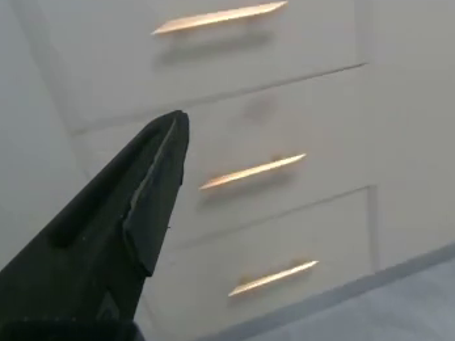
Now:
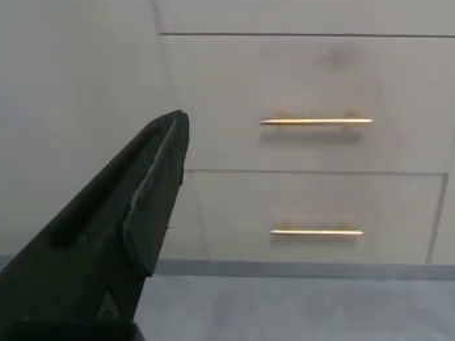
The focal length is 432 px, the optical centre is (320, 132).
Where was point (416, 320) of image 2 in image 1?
[381, 326]
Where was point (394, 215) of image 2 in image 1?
[336, 237]
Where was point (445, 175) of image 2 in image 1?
[369, 187]
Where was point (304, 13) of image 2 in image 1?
[218, 78]
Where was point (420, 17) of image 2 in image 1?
[317, 58]
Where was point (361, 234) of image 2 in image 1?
[314, 264]
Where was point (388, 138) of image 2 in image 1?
[316, 168]
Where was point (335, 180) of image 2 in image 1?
[278, 222]
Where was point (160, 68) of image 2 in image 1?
[82, 166]
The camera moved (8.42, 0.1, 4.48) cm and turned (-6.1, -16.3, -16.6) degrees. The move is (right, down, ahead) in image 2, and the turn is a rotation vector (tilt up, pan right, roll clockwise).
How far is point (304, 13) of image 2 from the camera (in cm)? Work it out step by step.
Same point in image 1: (218, 78)
Lens distortion: small
With the camera's turn undone = (218, 78) rotated by (6.1, 16.3, 16.6) degrees = (367, 23)
Disparity in x = 367 − 304 = 63 px
Pixels from centre = 367 − 320 = 47 px
Depth = (focal length × move right − pixels from centre × move ahead) / disparity = (432 × 8.42 − 47 × 4.48) / 63 = (3637.44 − 210.56) / 63 = 3426.88 / 63 = 54.4 cm
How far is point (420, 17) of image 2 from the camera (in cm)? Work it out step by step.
Same point in image 1: (317, 58)
Lens distortion: small
With the camera's turn undone = (317, 58) rotated by (6.1, 16.3, 16.6) degrees = (473, 26)
Disparity in x = 473 − 420 = 53 px
Pixels from centre = 473 − 320 = 153 px
Depth = (focal length × move right − pixels from centre × move ahead) / disparity = (432 × 8.42 − 153 × 4.48) / 53 = (3637.44 − 685.44) / 53 = 2952 / 53 = 55.7 cm
